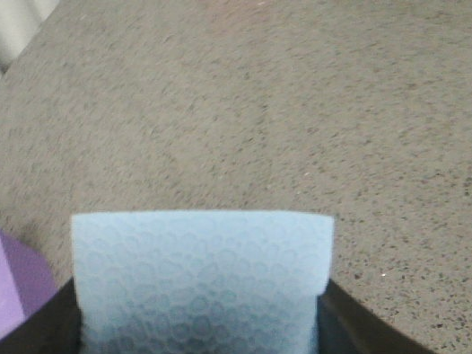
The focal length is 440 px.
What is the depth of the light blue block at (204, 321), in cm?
9.5
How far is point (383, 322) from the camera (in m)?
0.088
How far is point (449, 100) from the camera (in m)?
0.313
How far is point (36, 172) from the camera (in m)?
0.349
